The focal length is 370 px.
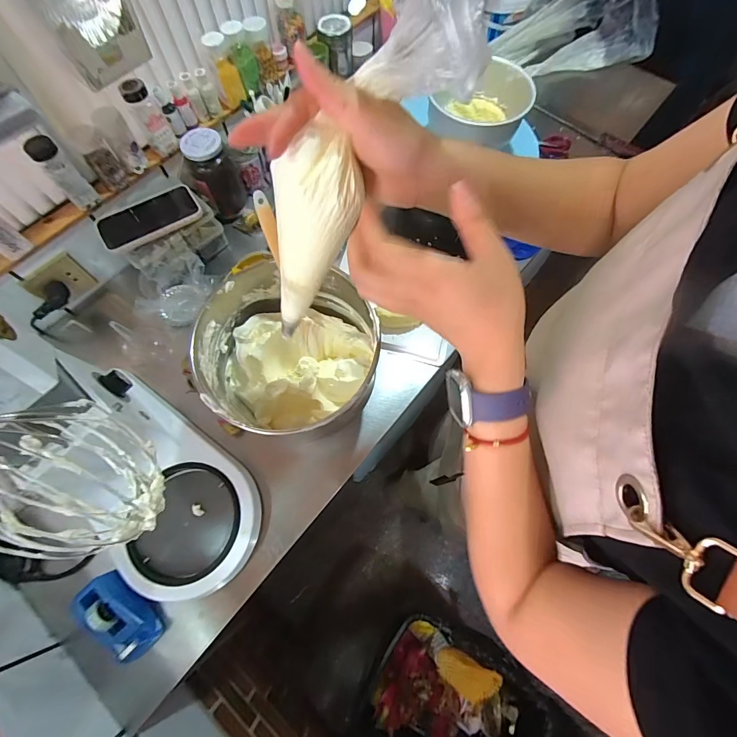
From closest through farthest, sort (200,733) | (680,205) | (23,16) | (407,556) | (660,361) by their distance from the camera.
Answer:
1. (660,361)
2. (680,205)
3. (23,16)
4. (200,733)
5. (407,556)

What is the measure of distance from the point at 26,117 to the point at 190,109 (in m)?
0.272

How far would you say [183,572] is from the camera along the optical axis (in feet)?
1.782

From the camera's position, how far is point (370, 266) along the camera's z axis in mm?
275

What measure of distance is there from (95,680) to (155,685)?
0.264 feet

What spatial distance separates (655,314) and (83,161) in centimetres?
78.7

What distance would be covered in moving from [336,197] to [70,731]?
0.677 m

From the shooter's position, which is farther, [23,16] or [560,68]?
[560,68]

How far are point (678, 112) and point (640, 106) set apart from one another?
1.102m

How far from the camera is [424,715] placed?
0.828 m

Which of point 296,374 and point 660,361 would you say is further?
point 296,374

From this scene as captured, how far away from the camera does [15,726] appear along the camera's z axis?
41.5cm

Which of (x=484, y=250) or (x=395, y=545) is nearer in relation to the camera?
(x=484, y=250)

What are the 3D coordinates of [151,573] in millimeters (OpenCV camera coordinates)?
(-311, 294, 536)

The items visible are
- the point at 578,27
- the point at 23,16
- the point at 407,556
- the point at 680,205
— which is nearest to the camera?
the point at 680,205

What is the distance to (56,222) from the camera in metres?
0.618

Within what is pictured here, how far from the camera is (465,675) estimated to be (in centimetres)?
77.6

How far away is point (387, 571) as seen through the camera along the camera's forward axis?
49.26 inches

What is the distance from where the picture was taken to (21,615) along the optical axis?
0.527 meters

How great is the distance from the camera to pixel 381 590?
121.4cm

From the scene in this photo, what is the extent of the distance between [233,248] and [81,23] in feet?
1.208

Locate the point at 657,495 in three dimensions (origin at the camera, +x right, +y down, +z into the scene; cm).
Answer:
(13.2, 5.8, 17.1)

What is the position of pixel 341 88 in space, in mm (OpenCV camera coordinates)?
(-18, -191, 254)
